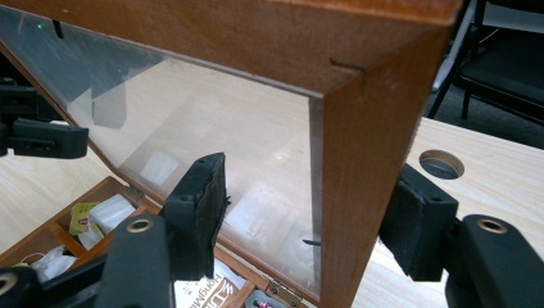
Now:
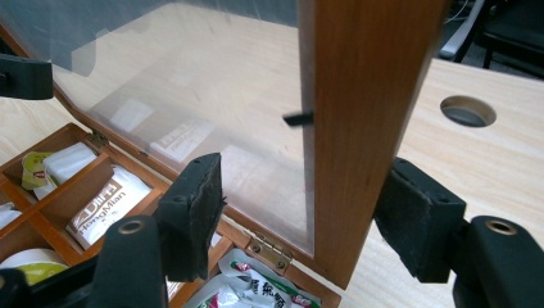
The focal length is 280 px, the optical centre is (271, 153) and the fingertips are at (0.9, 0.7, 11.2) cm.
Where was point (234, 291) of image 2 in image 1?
out of view
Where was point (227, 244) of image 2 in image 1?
[251, 287]
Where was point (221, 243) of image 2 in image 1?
[246, 286]
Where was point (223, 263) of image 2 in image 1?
[248, 302]
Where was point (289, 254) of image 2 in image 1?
[300, 295]
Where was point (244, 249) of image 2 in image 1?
[264, 291]
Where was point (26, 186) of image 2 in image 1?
[72, 232]
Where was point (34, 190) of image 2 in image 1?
[78, 236]
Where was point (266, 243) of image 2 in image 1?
[281, 285]
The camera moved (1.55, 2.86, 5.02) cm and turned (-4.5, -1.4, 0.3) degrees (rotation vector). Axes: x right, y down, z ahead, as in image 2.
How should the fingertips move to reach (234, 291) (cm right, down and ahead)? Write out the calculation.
In image 1: out of view, so can't triangulate
Depth by eye: about 14.7 cm
Right of the camera = (x - centre x) * depth / focal length = (234 - 271) * 14.7 / 280 = -1.9 cm
Down from the camera = (y - centre y) * depth / focal length = (291 - 153) * 14.7 / 280 = 7.2 cm
Offset = (right, down, depth) - fingertips = (-1.9, 7.2, 14.7) - (0.9, 0.7, 11.2) = (-2.8, 6.5, 3.5) cm
Between the fingers? no
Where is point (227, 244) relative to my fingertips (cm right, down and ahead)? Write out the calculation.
In image 1: (251, 287)
Lens distortion: small
With the camera's turn undone = (251, 287) rotated by (4.5, 1.4, -0.3) degrees = (259, 261)
Shift in x = 259 - 227 = 32 px
Pixels from centre = 259 - 271 = -12 px
Depth = (focal length * move right - pixels from centre * move ahead) / shift = (280 * 1.55 - (-12) * 5.02) / 32 = (434 - (-60.24)) / 32 = 494.24 / 32 = 15.4 cm
Right of the camera = (x - centre x) * depth / focal length = (227 - 271) * 15.4 / 280 = -2.4 cm
Down from the camera = (y - centre y) * depth / focal length = (244 - 153) * 15.4 / 280 = 5.0 cm
Offset = (right, down, depth) - fingertips = (-2.4, 5.0, 15.4) - (0.9, 0.7, 11.2) = (-3.3, 4.3, 4.2) cm
Between the fingers? no
